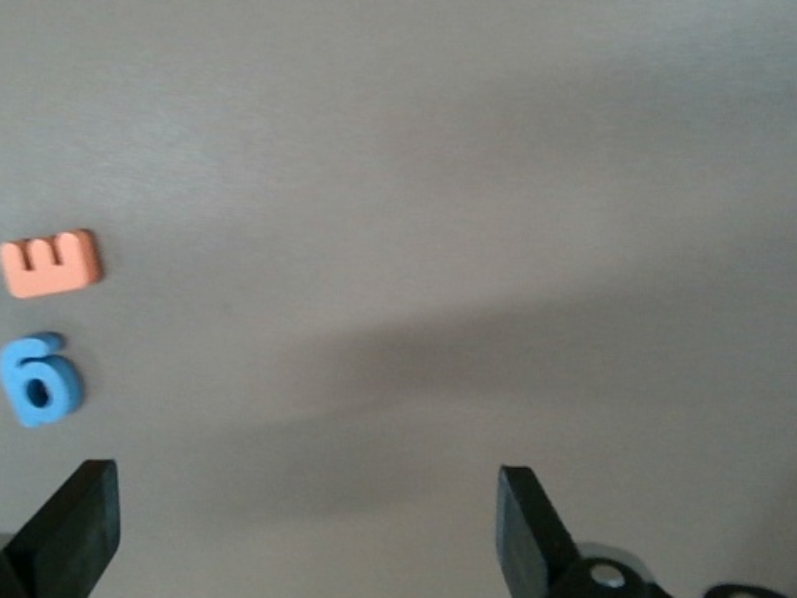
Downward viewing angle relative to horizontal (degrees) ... 75
